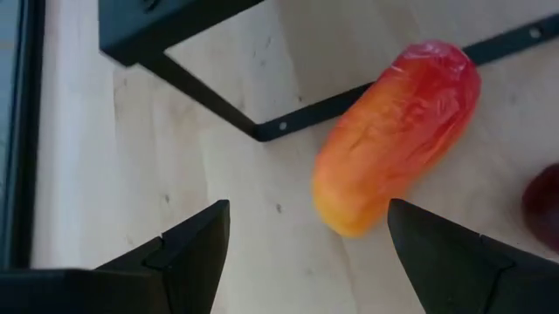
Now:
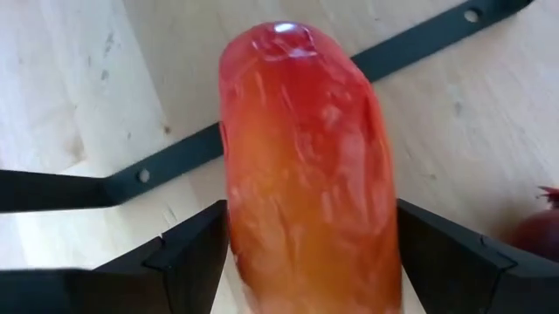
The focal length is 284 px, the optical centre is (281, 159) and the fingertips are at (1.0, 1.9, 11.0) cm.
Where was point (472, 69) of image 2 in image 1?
[530, 71]
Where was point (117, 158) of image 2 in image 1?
[267, 113]
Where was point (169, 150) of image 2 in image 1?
[301, 111]
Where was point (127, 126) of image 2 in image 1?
[274, 94]
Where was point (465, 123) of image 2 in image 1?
[518, 109]
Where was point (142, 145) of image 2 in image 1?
[283, 107]
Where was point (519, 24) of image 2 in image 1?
out of view
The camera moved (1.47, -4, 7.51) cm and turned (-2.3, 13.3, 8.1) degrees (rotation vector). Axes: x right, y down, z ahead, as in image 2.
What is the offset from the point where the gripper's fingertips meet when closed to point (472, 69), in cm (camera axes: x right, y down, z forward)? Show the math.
Match in image 1: (530, 71)
Lens distortion: small
With the camera's turn undone = (530, 71) rotated by (2.3, -13.3, -8.1) degrees = (422, 47)
Shift in x = 422 − 472 = -50 px
Pixels from centre = 422 − 281 = 141 px
Depth = (focal length × move right − pixels from centre × move ahead) ÷ shift = (284 × 1.47 − 141 × 7.51) ÷ (-50) = (417.48 − 1058.91) ÷ (-50) = -641.43 ÷ (-50) = 12.8 cm
Right of the camera ≈ 8.7 cm
Down from the camera ≈ -4.2 cm
Offset = (right, down, depth) − fingertips = (8.7, -4.2, 12.8) − (1.0, 1.9, 11.0) = (7.7, -6.1, 1.8) cm
Would the fingertips close on that exact spot? no
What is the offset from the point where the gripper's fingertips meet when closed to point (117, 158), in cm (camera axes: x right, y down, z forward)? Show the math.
Match in image 1: (267, 113)
Lens distortion: small
With the camera's turn undone = (267, 113) rotated by (2.3, -13.3, -8.1) degrees = (191, 106)
Shift in x = 191 − 117 = 74 px
Pixels from centre = 191 − 281 = -90 px
Depth = (focal length × move right − pixels from centre × move ahead) ÷ shift = (284 × 1.47 − (-90) × 7.51) ÷ 74 = (417.48 − (-675.9)) ÷ 74 = 1093.38 ÷ 74 = 14.8 cm
Right of the camera = (x − centre x) × depth ÷ focal length = (117 − 281) × 14.8 ÷ 284 = -8.5 cm
Down from the camera = (y − centre y) × depth ÷ focal length = (158 − 159) × 14.8 ÷ 284 = -0.1 cm
Offset = (right, down, depth) − fingertips = (-8.5, -0.1, 14.8) − (1.0, 1.9, 11.0) = (-9.5, -2.0, 3.8) cm
Would the fingertips close on that exact spot? no
